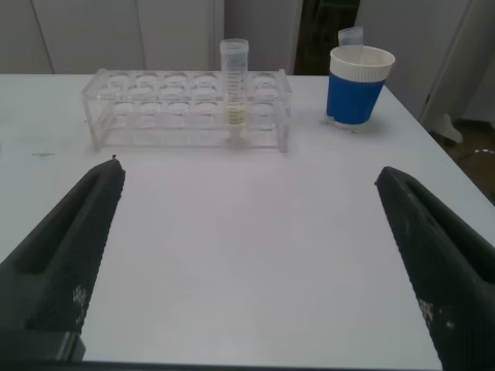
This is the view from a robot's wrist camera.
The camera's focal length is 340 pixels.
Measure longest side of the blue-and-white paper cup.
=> about 102 mm
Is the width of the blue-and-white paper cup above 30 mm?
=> yes
